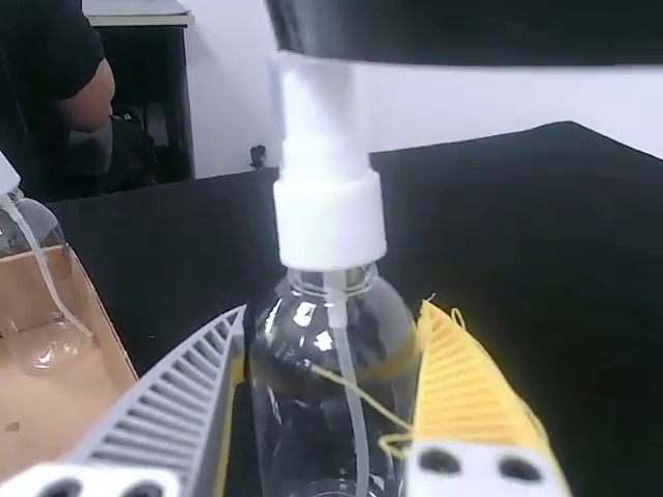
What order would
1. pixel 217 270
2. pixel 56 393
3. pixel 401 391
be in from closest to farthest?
1. pixel 401 391
2. pixel 56 393
3. pixel 217 270

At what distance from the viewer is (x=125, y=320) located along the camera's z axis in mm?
423

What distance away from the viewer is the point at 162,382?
0.09 metres

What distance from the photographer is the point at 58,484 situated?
7.0 cm

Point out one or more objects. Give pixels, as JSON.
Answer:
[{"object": "white wall", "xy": [467, 98]}, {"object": "dark cabinet", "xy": [155, 94]}, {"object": "clear bottle", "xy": [312, 416]}]

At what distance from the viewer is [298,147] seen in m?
0.10

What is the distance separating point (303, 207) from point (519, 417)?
59 mm

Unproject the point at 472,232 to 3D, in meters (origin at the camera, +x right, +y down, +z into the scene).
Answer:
(0.174, -0.020, 0.580)

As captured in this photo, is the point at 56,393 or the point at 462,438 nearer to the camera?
the point at 462,438

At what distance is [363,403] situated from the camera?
111mm

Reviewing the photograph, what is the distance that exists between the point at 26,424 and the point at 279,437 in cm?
28.9

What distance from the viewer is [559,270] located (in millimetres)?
489

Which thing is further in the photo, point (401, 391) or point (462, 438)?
point (401, 391)

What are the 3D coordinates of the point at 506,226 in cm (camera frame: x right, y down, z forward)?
(22.1, -2.8, 59.3)

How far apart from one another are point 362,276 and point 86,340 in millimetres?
361

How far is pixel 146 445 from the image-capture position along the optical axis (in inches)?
3.14

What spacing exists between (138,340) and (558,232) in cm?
48.4

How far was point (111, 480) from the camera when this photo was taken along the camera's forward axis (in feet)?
0.23
